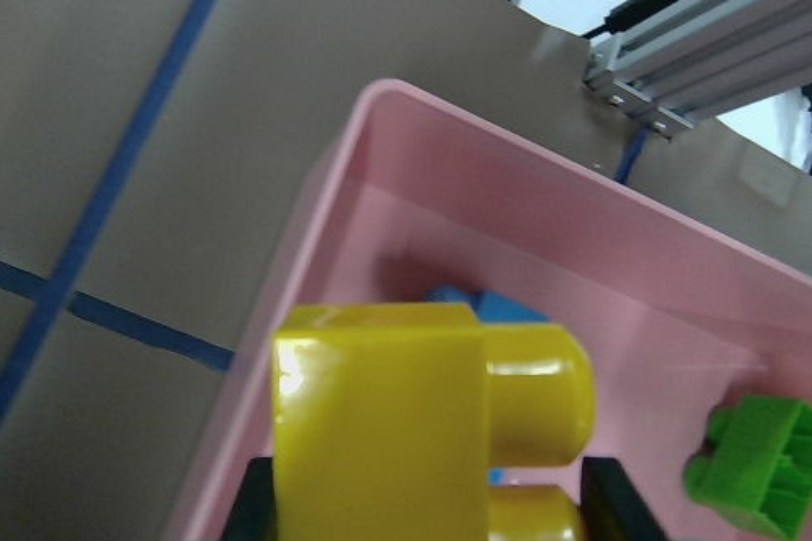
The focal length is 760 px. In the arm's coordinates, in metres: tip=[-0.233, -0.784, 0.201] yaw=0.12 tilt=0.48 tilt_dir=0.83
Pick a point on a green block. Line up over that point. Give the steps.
Green block: at (773, 444)
Going straight down, the gripper lands at: (439, 487)
Offset right in the image ≈ 0.255 m
Offset up in the image ≈ -0.018 m, ignoring height (the point only appears above the landing spot because of the viewpoint)
Image right, in the arm's axes = (cos(yaw), sin(yaw)) = (cos(0.12), sin(0.12)) = (0.993, 0.120)
Image up, in the arm's axes = (-sin(yaw), cos(yaw)) = (-0.120, 0.993)
Move = offset right × image right + offset up × image up = 0.255 × (0.993, 0.120) + (-0.018) × (-0.120, 0.993) = (0.255, 0.013) m
Goal = tip + move = (-0.233, -0.784) + (0.255, 0.013) = (0.022, -0.771) m
Distance to move = √(0.255² + 0.013²) = 0.255 m
Lined up already (within 0.02 m)? 0.255 ≥ 0.02, so no
